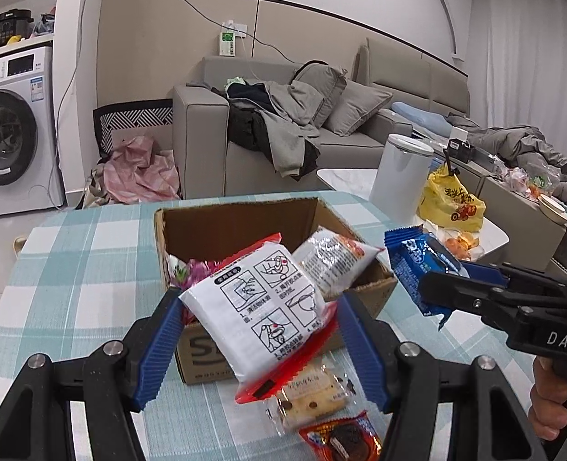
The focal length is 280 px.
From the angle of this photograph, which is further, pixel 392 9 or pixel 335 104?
pixel 392 9

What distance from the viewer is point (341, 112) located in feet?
5.164

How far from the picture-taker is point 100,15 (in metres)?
1.053

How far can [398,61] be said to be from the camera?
1.993m

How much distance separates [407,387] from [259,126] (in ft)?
4.059

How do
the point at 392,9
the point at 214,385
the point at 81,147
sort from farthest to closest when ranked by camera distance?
the point at 392,9 → the point at 81,147 → the point at 214,385

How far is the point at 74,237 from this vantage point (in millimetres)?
366

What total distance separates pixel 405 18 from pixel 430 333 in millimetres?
2781

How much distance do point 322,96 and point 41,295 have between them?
5.098 ft

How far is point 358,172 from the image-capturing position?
106.5 centimetres

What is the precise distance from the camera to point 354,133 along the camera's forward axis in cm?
170.0

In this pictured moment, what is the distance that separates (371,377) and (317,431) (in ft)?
0.546

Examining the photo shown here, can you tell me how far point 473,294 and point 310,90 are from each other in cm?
153.4

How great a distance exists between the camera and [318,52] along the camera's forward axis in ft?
5.883

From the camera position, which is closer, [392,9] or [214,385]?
[214,385]

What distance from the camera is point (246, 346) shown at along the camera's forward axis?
10.2 cm

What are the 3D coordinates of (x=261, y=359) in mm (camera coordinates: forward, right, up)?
(100, -8, -50)

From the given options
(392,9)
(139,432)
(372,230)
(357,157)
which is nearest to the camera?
(139,432)

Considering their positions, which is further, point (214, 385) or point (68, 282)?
point (68, 282)

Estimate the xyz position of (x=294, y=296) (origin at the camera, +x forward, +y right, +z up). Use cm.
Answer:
(11.5, 0.5, -2.7)

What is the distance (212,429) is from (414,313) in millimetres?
294

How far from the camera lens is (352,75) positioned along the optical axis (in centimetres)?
200.7

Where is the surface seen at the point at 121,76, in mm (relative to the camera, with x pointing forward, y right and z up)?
(1360, -999, 967)
